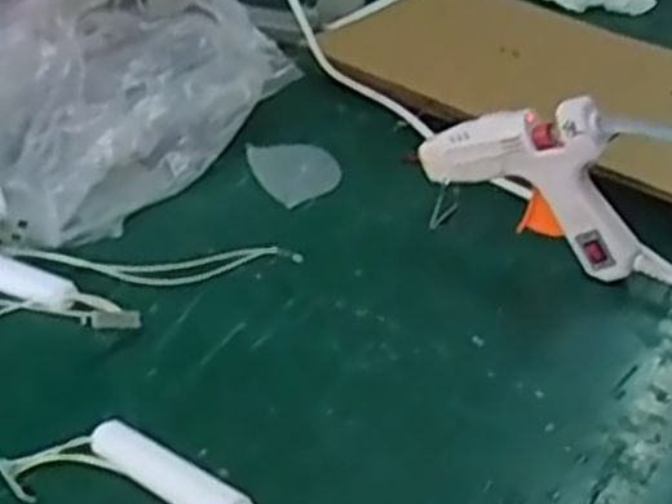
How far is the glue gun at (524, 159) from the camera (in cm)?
59.6
